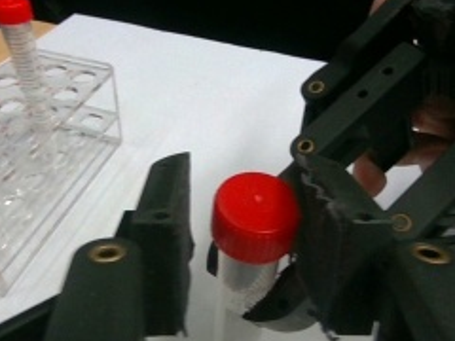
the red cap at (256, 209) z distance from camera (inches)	4
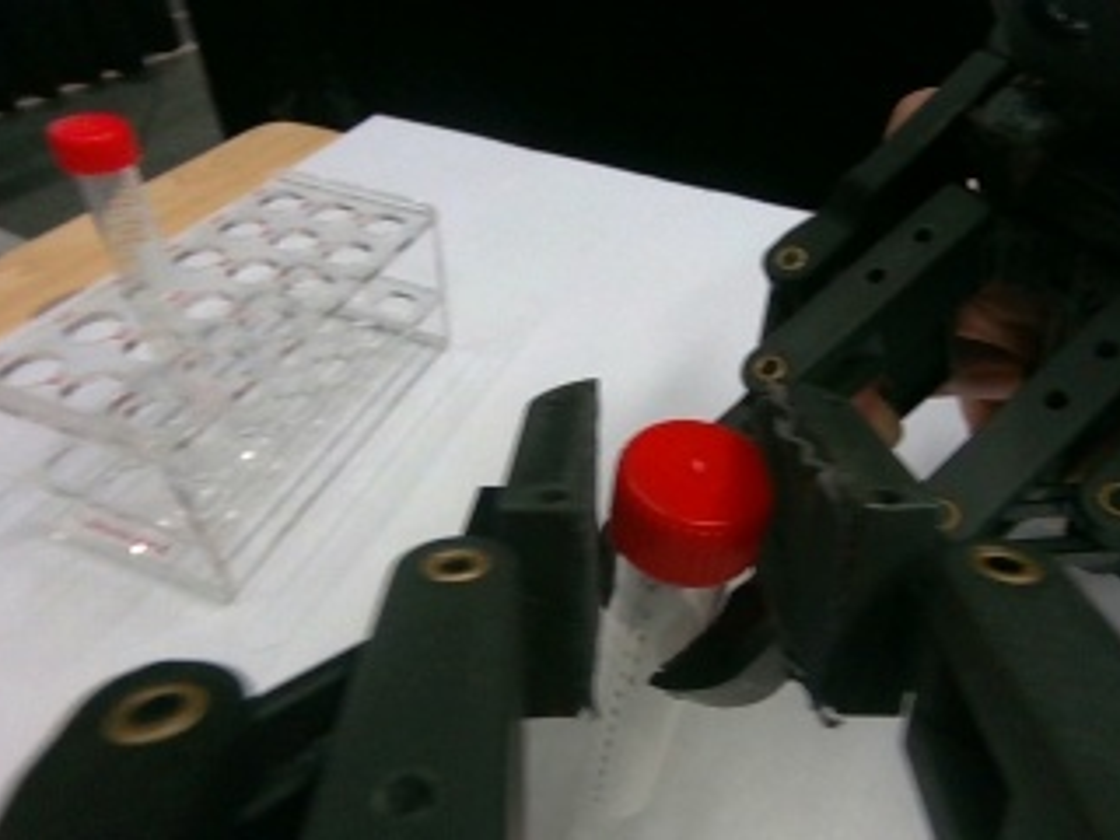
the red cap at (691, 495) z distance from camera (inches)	4
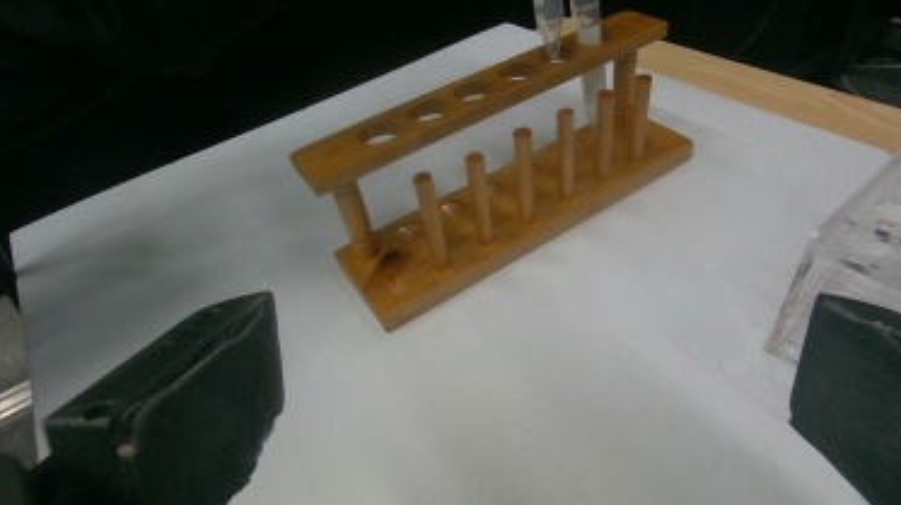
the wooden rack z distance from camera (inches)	12
